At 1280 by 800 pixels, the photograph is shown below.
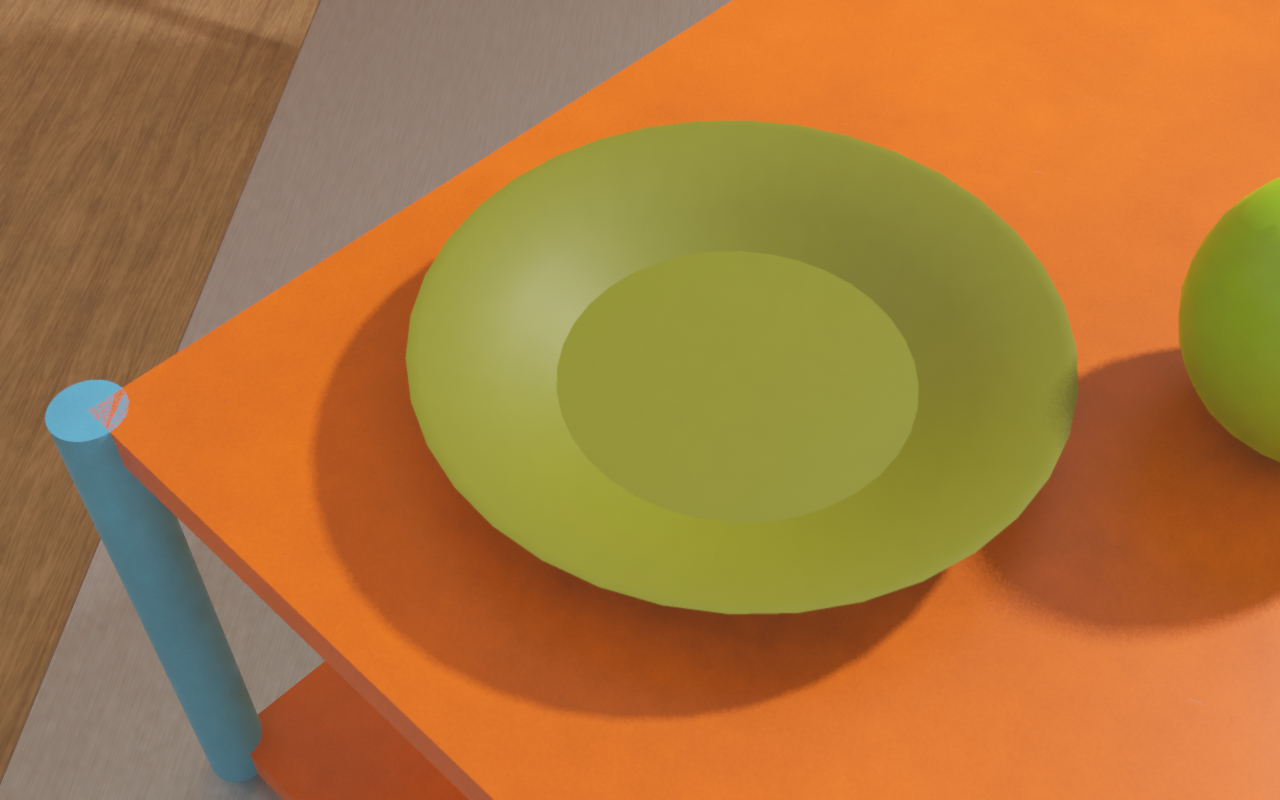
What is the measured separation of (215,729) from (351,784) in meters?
0.046

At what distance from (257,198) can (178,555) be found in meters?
0.311

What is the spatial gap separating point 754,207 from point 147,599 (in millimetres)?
197

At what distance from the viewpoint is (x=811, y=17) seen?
46.6 cm

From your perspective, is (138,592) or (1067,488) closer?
(1067,488)

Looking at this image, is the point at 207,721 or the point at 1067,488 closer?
the point at 1067,488

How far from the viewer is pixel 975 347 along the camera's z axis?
1.177 ft

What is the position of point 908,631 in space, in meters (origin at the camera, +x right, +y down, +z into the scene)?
(0.058, 0.050, 0.319)

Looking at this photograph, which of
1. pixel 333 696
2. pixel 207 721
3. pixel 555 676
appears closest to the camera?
pixel 555 676

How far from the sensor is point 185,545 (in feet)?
1.333

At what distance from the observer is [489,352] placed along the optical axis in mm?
357

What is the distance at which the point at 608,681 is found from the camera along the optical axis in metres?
0.312

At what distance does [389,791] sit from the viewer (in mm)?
473

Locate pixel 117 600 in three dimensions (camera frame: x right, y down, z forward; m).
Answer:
(-0.189, 0.073, 0.537)

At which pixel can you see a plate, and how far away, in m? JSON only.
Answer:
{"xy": [742, 367], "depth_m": 0.364}

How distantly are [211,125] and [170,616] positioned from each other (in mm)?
1715

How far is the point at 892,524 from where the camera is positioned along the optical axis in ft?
1.061

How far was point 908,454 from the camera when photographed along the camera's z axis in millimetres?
345
